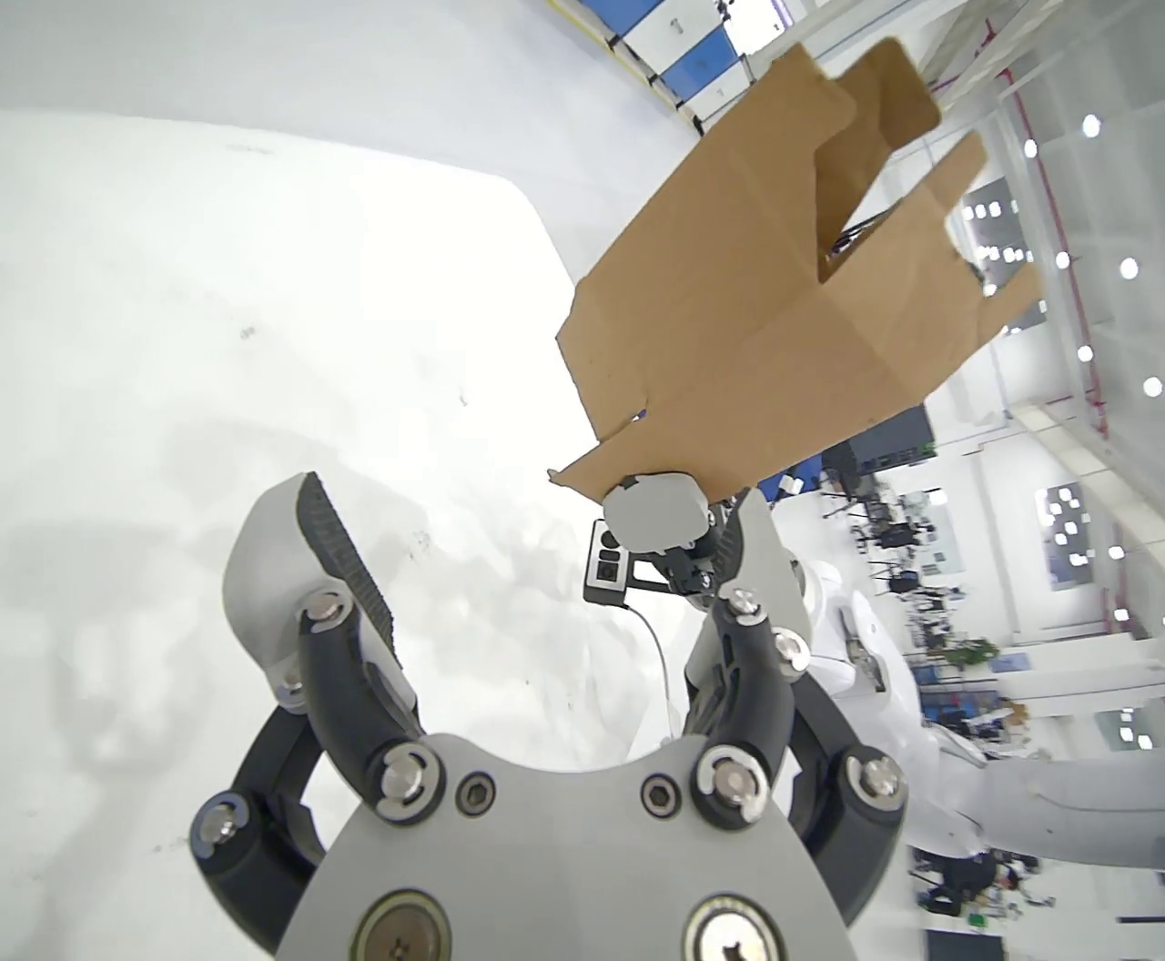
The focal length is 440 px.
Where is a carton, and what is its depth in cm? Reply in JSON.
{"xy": [773, 301], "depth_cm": 14.4}
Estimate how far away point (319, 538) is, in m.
0.091
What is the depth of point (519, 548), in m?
0.378
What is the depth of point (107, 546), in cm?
18.0
